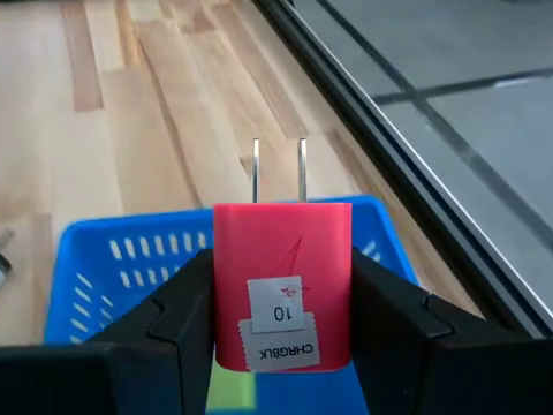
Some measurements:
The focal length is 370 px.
| camera-to-surface at (348, 289) distance (cm) | 9 |
| range to the surface at (101, 81) (cm) | 31 |
| straight-line distance the surface at (522, 100) to the pink-red plastic plug-in charger @ (283, 283) (cm) | 222 |
